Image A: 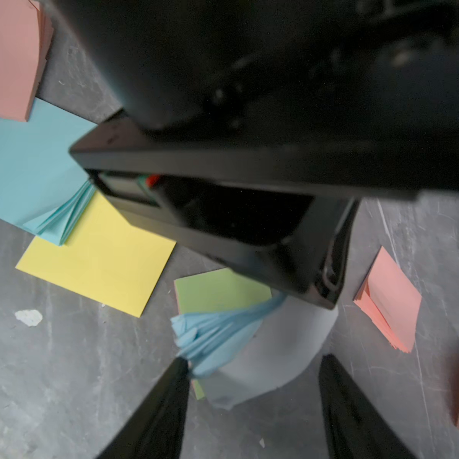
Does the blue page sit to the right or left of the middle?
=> left
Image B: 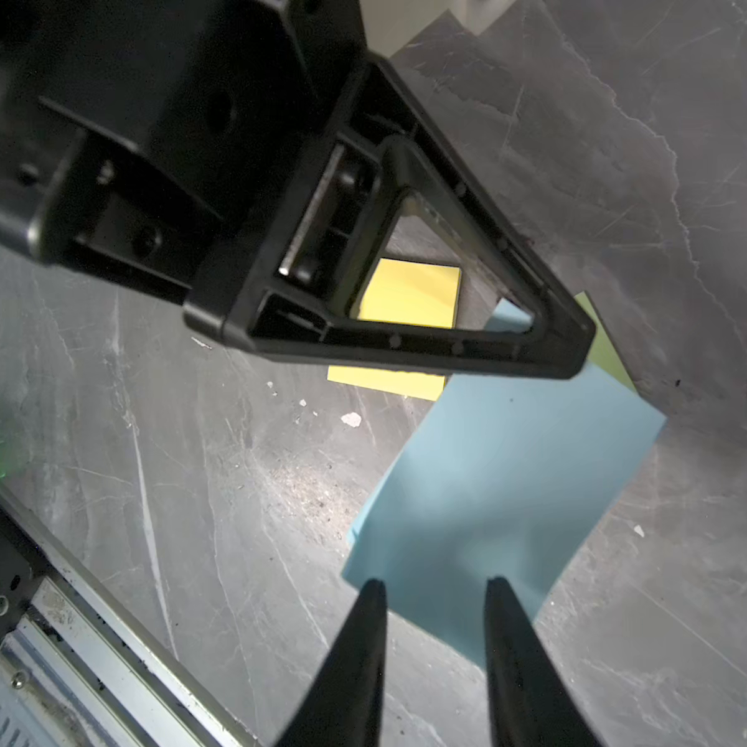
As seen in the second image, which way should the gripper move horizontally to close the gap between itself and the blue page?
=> right
